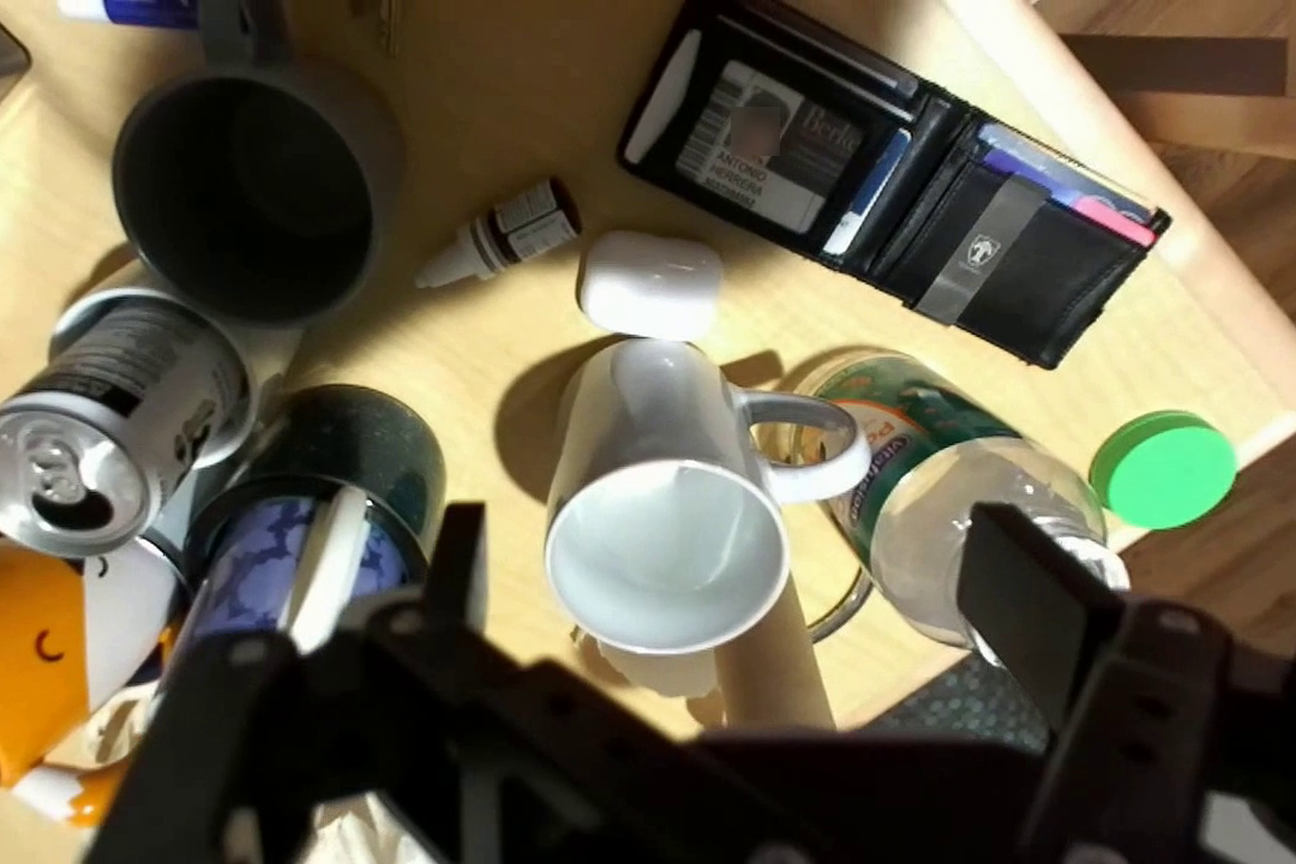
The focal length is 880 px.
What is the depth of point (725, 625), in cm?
34.2
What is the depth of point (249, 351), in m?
0.33
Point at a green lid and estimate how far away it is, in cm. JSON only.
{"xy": [1167, 466], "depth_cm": 42.5}
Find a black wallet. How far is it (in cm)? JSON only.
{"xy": [793, 133], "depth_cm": 35.8}
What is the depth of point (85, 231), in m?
0.39
